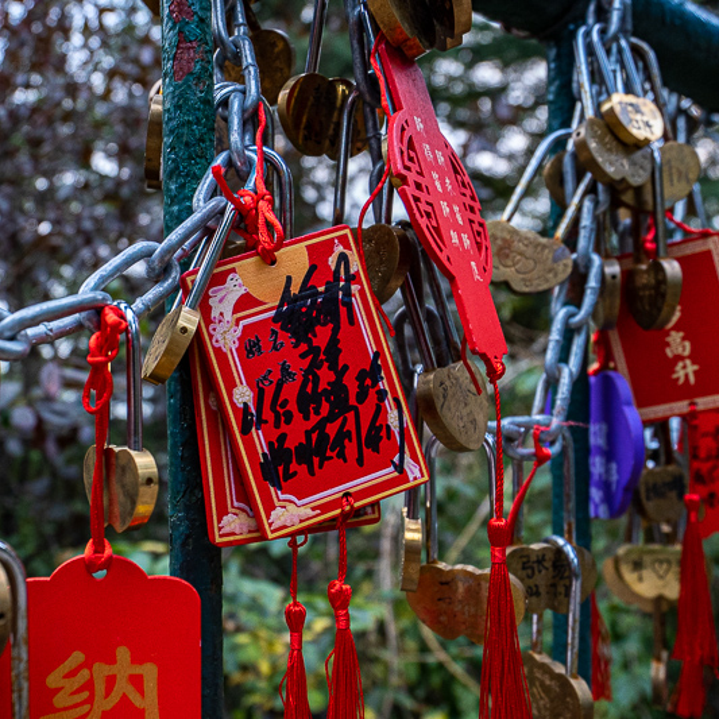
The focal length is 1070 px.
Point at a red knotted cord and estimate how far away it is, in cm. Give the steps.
Pixel: (100, 413)
Edges: (92, 572), (108, 305)
Apparent size = sqrt((108 - 92)^2 + (572 - 305)^2) = 267 px
Real size: about 7.3 cm
Distance = focal length * real size / apparent size = 1070 * 7.3 / 267 = 29.3 cm
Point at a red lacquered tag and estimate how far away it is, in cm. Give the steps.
Pixel: (440, 201)
Edges: (381, 37), (497, 363)
Apparent size = sqrt((497 - 381)^2 + (363 - 37)^2) = 346 px
Real size: about 11.0 cm
Distance = focal length * real size / apparent size = 1070 * 11.0 / 346 = 34.0 cm
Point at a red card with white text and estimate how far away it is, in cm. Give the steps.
Pixel: (306, 382)
Edges: (277, 252), (339, 511)
Apparent size = sqrt((339 - 277)^2 + (511 - 252)^2) = 266 px
Real size: about 7.9 cm
Distance = focal length * real size / apparent size = 1070 * 7.9 / 266 = 31.8 cm
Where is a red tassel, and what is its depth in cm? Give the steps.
Pixel: (694, 623)
Edges: (694, 494), (694, 715)
Apparent size = 715 - 494 = 221 px
Real size: about 10.0 cm
Distance = focal length * real size / apparent size = 1070 * 10.0 / 221 = 48.4 cm
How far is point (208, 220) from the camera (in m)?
0.32
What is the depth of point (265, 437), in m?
0.31
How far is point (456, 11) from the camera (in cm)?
33.9
